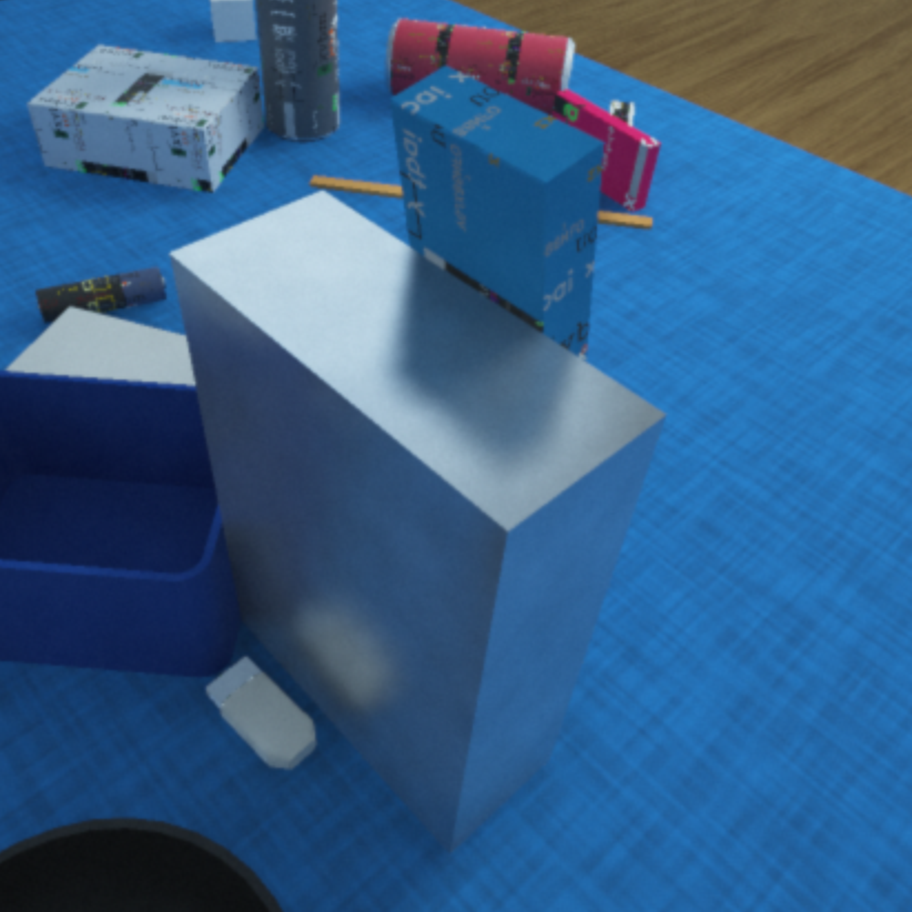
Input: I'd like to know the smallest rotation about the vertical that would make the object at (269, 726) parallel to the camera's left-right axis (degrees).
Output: about 42°
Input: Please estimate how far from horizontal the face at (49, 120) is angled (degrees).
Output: about 90°
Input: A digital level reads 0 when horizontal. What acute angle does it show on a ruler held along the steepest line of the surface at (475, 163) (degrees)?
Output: about 80°
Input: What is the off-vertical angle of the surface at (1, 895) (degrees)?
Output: about 18°
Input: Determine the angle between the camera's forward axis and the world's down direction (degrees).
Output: about 44°
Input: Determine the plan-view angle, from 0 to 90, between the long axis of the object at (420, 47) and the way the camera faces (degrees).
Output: about 85°
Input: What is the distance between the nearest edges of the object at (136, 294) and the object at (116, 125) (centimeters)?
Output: about 10.5 centimeters
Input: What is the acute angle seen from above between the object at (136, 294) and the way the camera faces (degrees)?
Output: about 62°
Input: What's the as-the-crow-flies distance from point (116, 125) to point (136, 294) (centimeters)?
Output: about 14.7 centimeters
